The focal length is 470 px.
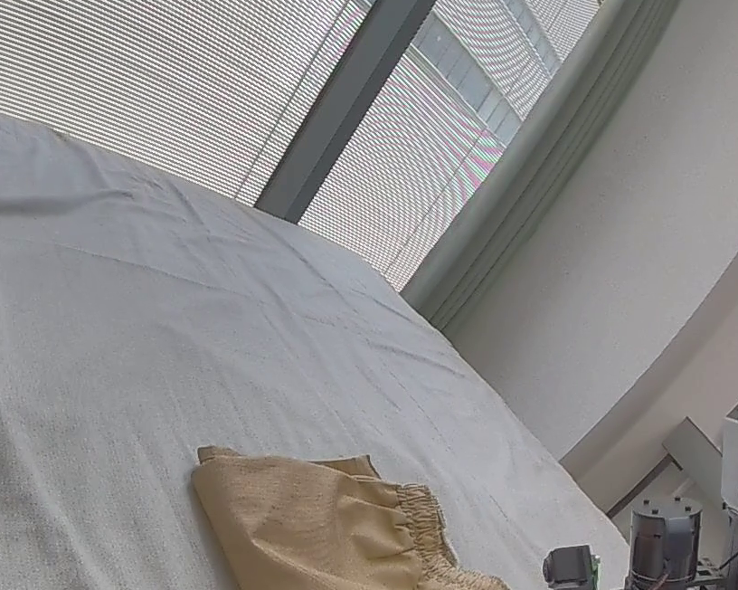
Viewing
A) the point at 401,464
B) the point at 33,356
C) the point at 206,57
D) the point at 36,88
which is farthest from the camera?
the point at 206,57

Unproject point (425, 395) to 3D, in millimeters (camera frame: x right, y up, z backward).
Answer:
(105, -175, -851)

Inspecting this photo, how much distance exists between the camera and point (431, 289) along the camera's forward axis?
2.02 m

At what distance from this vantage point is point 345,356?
75.3 centimetres

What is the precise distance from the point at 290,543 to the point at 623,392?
1.98m

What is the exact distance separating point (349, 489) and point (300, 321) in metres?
0.39

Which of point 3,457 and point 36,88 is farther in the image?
point 36,88

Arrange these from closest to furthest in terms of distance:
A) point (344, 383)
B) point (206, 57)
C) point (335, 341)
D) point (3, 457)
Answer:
point (3, 457), point (344, 383), point (335, 341), point (206, 57)

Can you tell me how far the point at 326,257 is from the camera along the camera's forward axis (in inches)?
54.11

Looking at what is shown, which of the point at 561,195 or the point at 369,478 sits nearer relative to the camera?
the point at 369,478

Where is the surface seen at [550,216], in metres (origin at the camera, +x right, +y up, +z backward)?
(0.818, 0.356, -2.188)

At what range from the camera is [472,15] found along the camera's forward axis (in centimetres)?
159.4

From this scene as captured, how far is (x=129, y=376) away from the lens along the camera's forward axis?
360mm

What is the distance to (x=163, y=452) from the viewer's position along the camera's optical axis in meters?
0.32

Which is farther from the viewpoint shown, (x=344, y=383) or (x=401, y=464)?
(x=344, y=383)

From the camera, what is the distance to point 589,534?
0.85m

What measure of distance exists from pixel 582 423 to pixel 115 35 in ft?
6.97

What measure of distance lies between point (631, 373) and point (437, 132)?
1.20 m

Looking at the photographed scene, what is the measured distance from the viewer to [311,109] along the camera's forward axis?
151.4 cm

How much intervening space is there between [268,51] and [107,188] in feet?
2.63

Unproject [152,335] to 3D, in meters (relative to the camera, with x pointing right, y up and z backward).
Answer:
(-0.214, -0.037, -0.435)

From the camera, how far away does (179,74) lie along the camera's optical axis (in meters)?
1.18

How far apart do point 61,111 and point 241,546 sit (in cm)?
121.3
